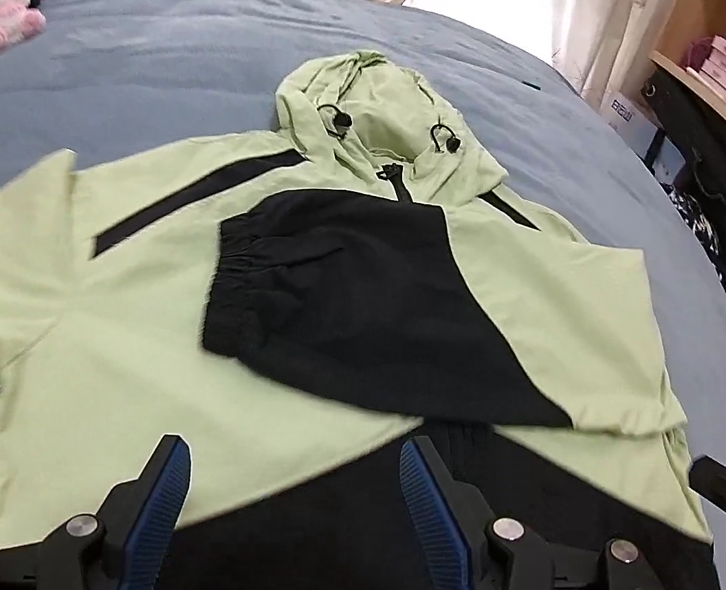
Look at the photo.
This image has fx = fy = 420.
Am I right that the black cuff at (328, 298) is closer to the camera than the light green hooded jacket at (128, 318), or not? (Y/N)

N

Give me the depth of the hood at (380, 104). (in meters)

0.430

Now determine: the blue-grey bed at (153, 58) or the point at (335, 332), which is farther from the camera?

blue-grey bed at (153, 58)

